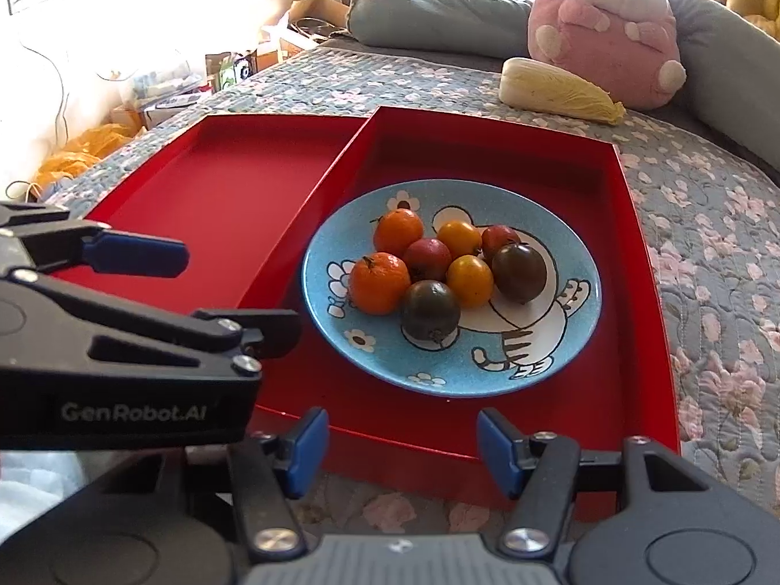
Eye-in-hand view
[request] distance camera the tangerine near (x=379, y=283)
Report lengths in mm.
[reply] I'd say 268 millimetres.
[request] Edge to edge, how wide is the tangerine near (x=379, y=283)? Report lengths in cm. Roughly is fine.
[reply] Something like 4 centimetres.
